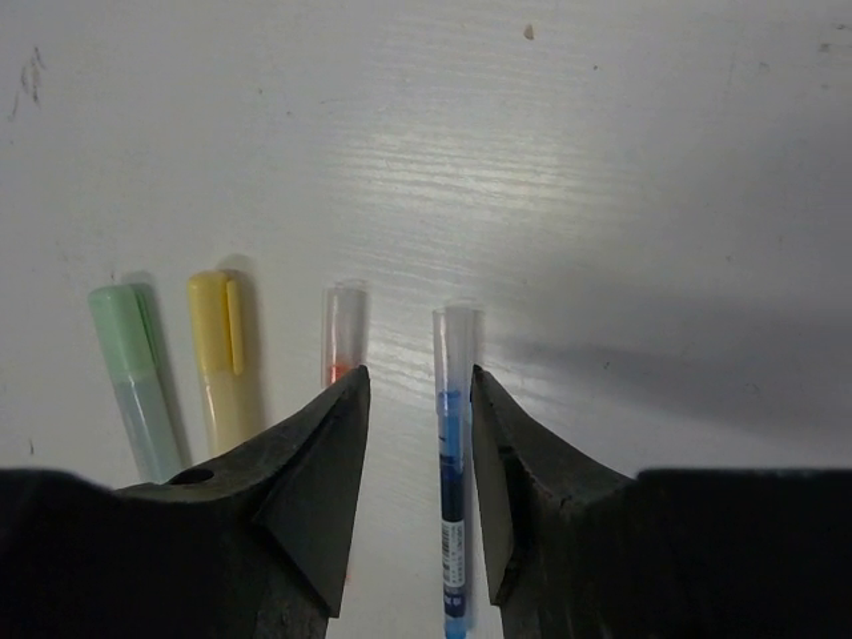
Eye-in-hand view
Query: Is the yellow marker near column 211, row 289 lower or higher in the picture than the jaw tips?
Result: higher
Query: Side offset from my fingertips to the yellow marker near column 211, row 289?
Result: 8.7 cm to the left
